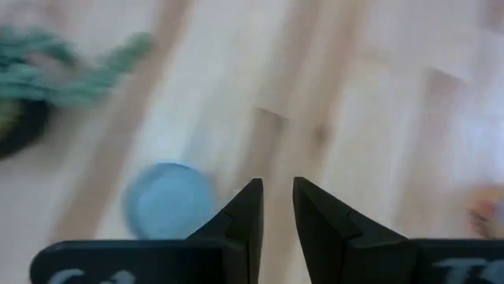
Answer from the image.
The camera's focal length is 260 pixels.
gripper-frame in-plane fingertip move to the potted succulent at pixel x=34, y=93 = 6.5 in to the left; 1.1 in up
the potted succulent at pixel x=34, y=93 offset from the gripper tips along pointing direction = 3.2 in
